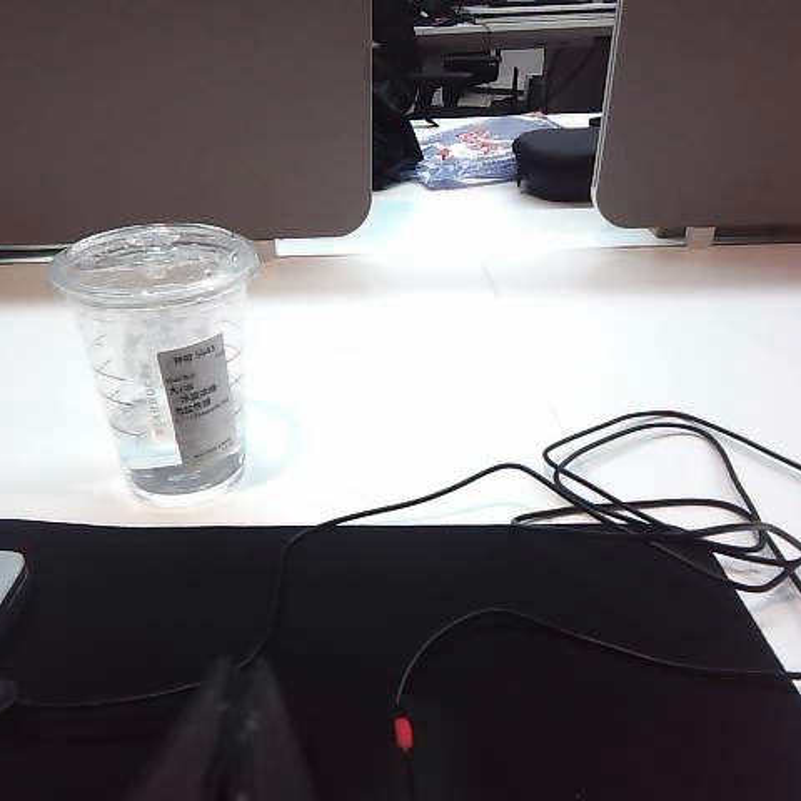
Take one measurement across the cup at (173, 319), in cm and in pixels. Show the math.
Real span ≈ 13.8 cm
Edge pixels: (138, 225), (234, 483)
Span in pixels = √((234 - 138)² + (483 - 225)²) = 275 px
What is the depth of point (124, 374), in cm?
34.5
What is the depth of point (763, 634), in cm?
28.9
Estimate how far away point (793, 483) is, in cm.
38.4
